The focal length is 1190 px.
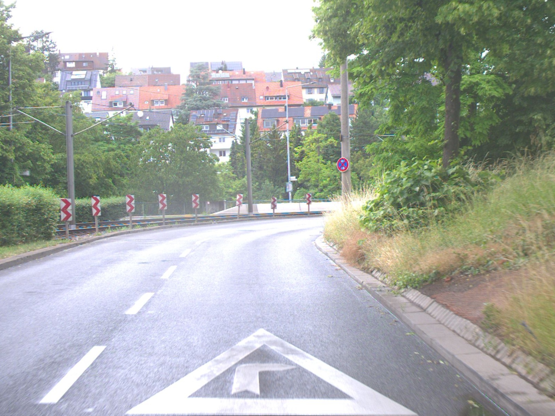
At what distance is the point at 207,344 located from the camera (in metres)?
12.2

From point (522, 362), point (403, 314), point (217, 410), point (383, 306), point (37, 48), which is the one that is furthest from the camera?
point (37, 48)

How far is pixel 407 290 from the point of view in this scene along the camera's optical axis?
644 inches

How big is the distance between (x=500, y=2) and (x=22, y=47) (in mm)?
58443

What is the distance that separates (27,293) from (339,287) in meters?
4.99

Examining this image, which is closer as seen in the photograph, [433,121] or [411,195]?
[411,195]

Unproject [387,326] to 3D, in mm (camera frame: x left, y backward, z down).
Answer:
(-1275, -13821, 1363)

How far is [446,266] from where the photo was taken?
51.0 feet

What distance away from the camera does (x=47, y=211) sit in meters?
32.4

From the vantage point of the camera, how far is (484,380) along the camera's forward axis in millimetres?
9262

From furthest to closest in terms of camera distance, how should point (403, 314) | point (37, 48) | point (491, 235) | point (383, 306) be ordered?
point (37, 48), point (491, 235), point (383, 306), point (403, 314)

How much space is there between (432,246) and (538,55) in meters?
4.21

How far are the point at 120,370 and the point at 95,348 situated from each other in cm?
144

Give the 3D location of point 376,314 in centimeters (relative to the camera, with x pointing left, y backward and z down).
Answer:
(-126, -1512, 134)

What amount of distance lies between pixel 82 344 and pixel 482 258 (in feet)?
18.9

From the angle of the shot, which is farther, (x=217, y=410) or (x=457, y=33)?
(x=457, y=33)

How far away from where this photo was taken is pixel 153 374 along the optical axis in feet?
33.3

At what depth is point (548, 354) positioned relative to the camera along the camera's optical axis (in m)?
8.53

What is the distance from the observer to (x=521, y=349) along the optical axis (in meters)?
9.72

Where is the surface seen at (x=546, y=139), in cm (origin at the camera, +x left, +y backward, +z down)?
(-1017, -4502, -257)

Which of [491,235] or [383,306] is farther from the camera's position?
[491,235]

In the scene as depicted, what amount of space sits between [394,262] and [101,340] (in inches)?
275

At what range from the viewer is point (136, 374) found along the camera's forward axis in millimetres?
10164
